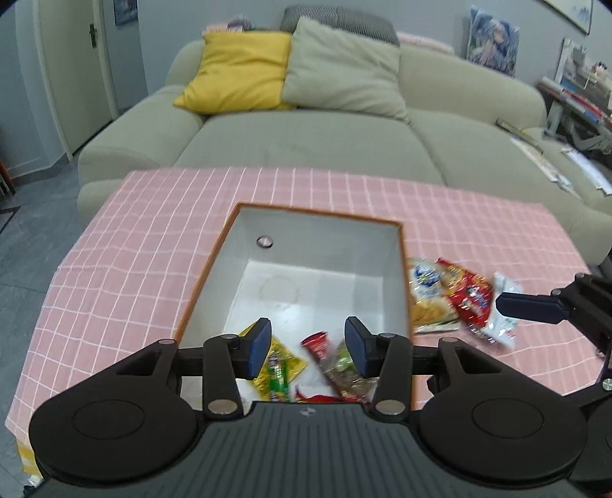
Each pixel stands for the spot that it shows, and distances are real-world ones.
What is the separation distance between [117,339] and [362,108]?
35.55 inches

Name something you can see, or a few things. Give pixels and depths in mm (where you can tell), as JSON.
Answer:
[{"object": "cracker pack", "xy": [428, 291], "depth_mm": 347}, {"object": "white-green packet", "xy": [505, 322]}, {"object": "yellow cushion", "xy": [237, 73], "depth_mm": 808}, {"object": "yellow packet", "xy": [290, 364], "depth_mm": 315}, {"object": "red packet", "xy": [469, 295], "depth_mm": 366}, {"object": "orange-rimmed white box", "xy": [318, 213], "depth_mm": 345}]

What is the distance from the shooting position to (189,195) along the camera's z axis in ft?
1.774

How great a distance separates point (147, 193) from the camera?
545 millimetres

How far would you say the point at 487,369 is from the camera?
0.229ft

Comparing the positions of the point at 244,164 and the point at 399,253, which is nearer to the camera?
the point at 399,253

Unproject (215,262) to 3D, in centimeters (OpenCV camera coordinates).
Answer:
(-9.9, 0.6, 30.0)

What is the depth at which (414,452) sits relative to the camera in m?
0.045

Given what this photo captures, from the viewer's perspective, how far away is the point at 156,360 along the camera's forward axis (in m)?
0.082

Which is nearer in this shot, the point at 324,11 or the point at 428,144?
the point at 428,144

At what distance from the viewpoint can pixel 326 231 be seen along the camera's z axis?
1.191 feet

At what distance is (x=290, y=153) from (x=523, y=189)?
0.678 meters

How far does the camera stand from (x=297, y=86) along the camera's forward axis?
790 mm

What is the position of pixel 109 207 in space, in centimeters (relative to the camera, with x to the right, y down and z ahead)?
(-43.6, -10.7, 51.4)

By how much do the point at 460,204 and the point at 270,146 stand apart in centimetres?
47.7

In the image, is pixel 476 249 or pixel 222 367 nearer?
pixel 222 367

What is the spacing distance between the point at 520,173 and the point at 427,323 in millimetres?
730

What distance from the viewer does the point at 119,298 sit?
36.5cm
